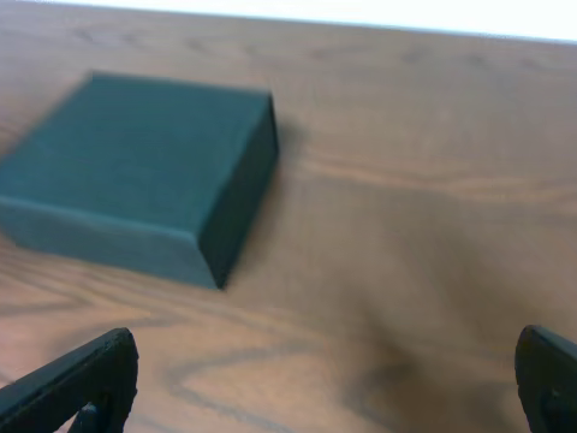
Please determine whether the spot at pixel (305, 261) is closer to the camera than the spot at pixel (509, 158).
Yes.
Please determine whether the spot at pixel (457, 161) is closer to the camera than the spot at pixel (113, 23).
Yes.
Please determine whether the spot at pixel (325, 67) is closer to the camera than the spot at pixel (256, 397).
No.
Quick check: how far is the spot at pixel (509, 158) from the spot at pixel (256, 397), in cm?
35.8 cm.
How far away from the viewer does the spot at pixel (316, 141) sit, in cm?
45.7 cm.
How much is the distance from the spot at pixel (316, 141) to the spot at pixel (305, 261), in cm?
16.3 cm.
